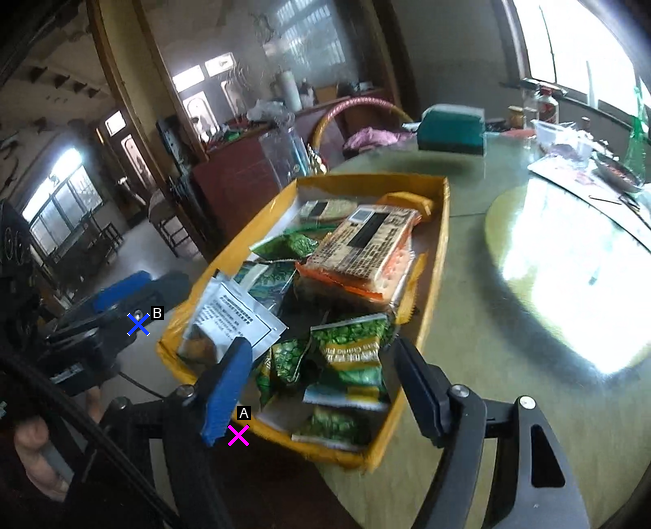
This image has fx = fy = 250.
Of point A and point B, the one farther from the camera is point A.
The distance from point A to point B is 16 cm.
